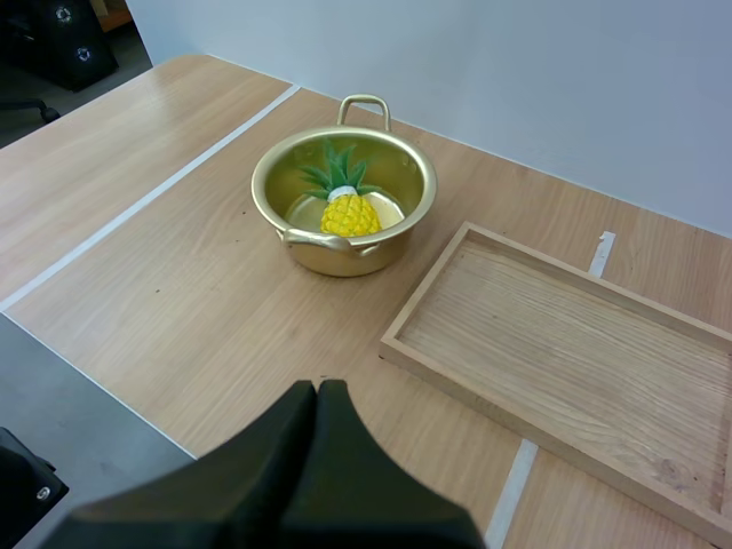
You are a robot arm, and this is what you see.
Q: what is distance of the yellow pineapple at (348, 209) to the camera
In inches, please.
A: 15.5in
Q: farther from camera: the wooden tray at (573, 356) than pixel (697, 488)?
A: Yes
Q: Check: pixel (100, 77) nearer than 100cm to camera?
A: No
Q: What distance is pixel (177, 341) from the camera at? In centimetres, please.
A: 37.5cm
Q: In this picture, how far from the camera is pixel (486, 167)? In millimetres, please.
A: 523mm
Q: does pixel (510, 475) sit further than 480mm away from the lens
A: No
